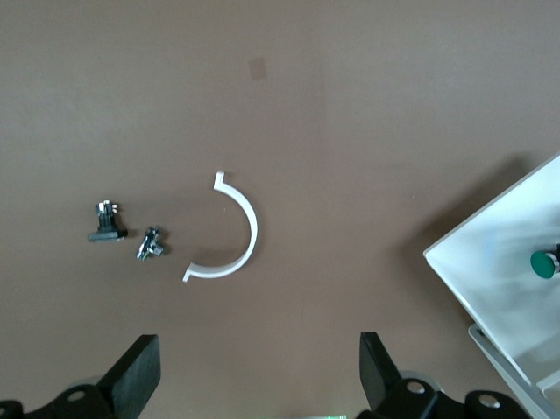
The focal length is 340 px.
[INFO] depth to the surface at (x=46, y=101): 52.8 centimetres.
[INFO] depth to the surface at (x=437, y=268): 52.8 centimetres.
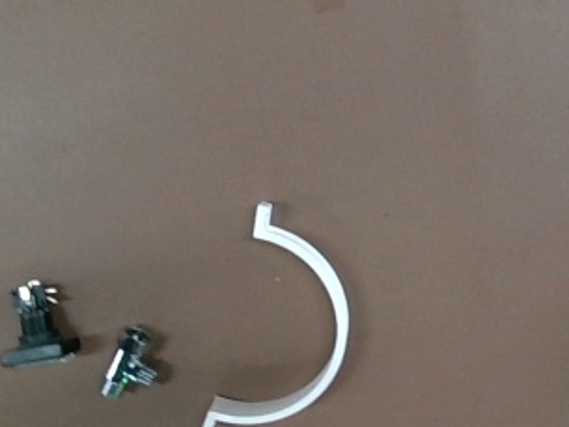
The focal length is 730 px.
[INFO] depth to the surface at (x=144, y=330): 60.2 centimetres.
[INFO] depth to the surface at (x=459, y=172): 54.8 centimetres.
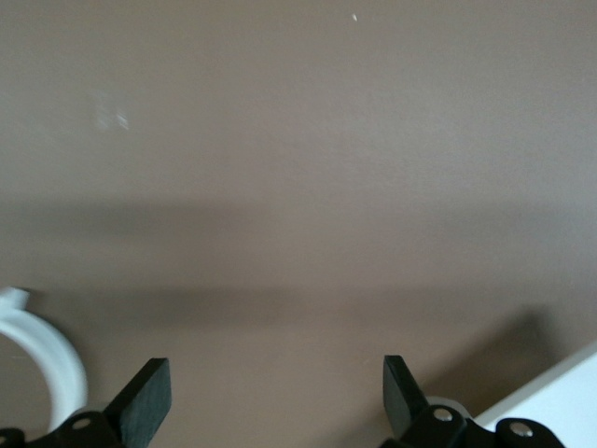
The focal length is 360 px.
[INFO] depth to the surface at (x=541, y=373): 36.8 centimetres.
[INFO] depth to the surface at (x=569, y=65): 32.1 centimetres.
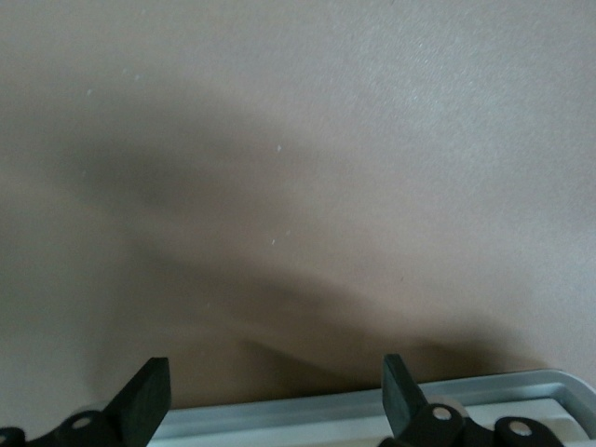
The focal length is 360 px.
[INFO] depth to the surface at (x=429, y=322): 19.3 centimetres.
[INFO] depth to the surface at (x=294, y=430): 18.5 centimetres.
